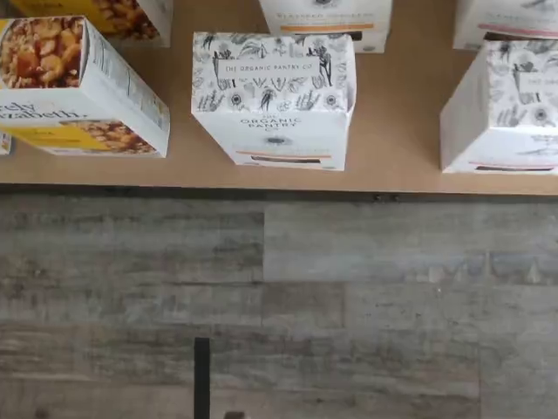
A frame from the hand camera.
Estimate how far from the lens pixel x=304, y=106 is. Estimated at 38.9 cm.
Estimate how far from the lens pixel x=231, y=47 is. Estimated at 39.7 cm.
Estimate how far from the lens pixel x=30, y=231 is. Estimated at 67.0 cm.
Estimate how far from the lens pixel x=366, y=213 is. Estimated at 63.0 cm.
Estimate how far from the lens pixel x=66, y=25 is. Estimated at 39.6 cm.
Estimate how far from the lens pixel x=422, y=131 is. Estimated at 56.3 cm.
